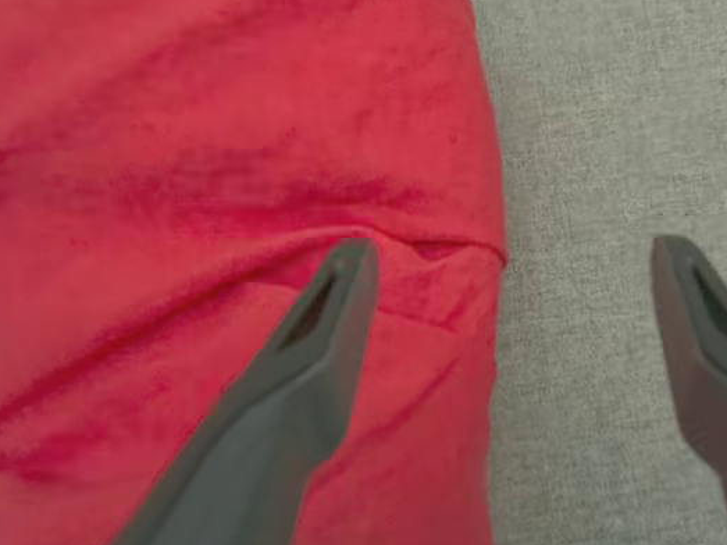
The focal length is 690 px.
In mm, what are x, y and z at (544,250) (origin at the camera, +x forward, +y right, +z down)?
(172, 46, -5)

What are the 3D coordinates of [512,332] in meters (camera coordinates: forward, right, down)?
(0.167, 0.036, 0.015)

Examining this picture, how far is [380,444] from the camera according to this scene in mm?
130

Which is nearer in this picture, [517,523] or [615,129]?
[517,523]

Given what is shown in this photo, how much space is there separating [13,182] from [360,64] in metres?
0.078

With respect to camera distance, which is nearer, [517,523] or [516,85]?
[517,523]

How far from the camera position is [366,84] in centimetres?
15.2

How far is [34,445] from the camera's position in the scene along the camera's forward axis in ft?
0.510

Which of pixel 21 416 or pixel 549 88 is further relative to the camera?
pixel 549 88

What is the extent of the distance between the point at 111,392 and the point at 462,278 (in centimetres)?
7.5

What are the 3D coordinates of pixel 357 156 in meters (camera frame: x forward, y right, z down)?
(0.150, -0.001, -0.025)

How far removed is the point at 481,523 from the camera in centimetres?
13.8

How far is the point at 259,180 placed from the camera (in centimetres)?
15.3

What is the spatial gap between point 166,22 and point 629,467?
0.464 feet

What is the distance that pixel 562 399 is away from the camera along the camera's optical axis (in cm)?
15.9

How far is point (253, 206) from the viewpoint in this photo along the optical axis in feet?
0.509

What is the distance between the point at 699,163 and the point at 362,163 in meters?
0.092

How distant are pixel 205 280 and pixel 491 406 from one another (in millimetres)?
70

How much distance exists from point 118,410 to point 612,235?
0.119 metres

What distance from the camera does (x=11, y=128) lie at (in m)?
0.154

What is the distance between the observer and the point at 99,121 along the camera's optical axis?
0.154 meters
